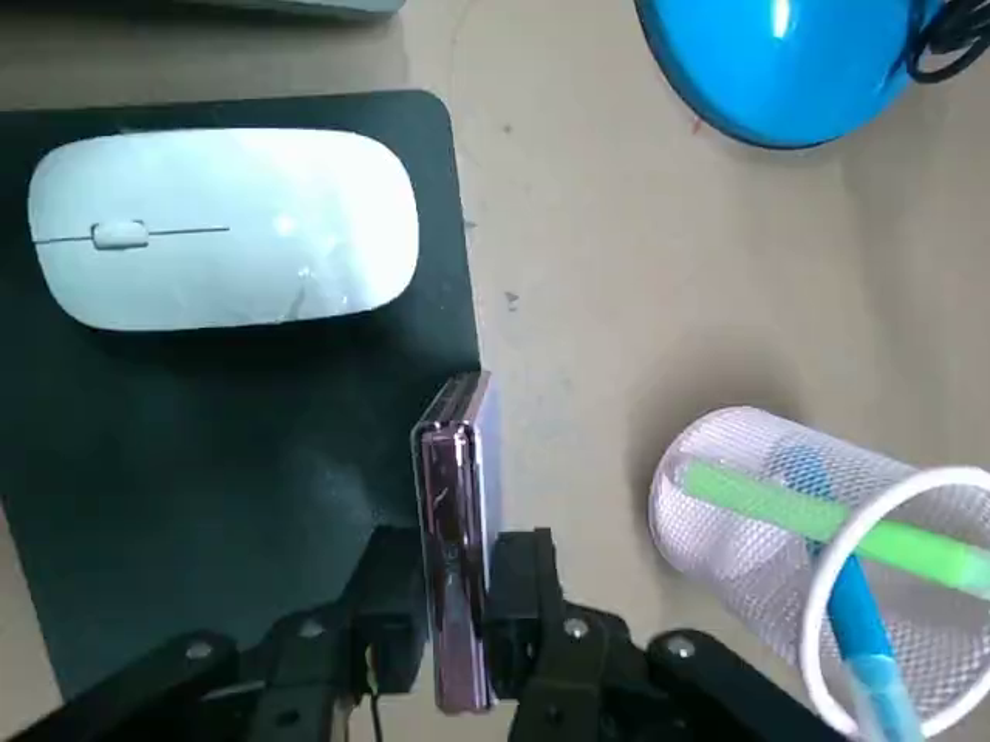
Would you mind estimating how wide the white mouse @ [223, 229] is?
I'd estimate 5.6 cm.
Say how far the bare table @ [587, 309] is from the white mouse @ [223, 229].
About 13.2 cm.
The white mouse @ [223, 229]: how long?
around 11.0 cm
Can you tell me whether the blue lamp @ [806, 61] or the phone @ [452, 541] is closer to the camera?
The phone is closest.
